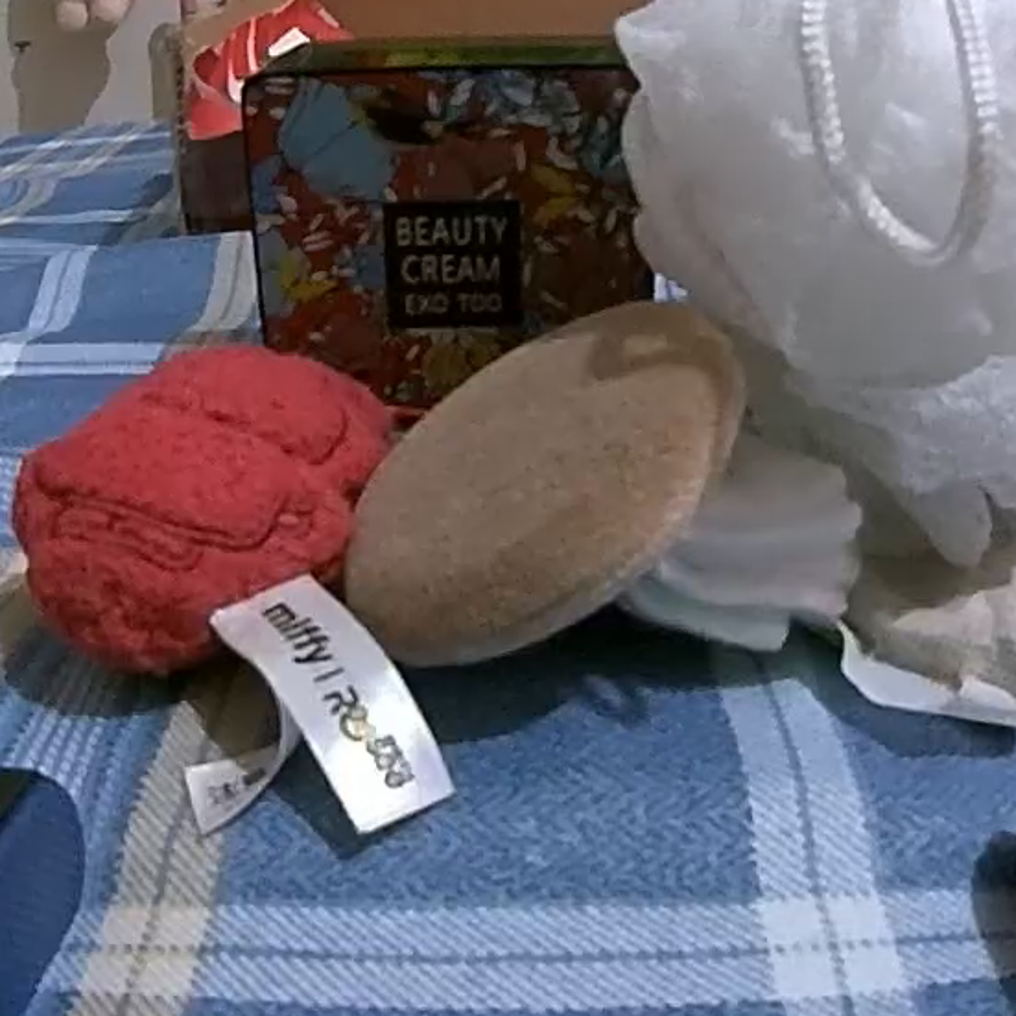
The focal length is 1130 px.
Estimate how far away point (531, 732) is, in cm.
12.5
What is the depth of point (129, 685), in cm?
13.1
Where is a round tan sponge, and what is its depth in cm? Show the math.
Location: (581, 450)
Edge pixels: (371, 627), (725, 338)
Size in pixels = sqrt((725 - 371)^2 + (627 - 338)^2) = 457 px
Physical size ≈ 5.1 cm
Depth = focal length * physical size / size in pixels = 1130 * 5.1 / 457 = 12.6 cm
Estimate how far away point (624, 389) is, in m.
0.126
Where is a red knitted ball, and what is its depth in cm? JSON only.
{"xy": [212, 484], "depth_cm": 13.0}
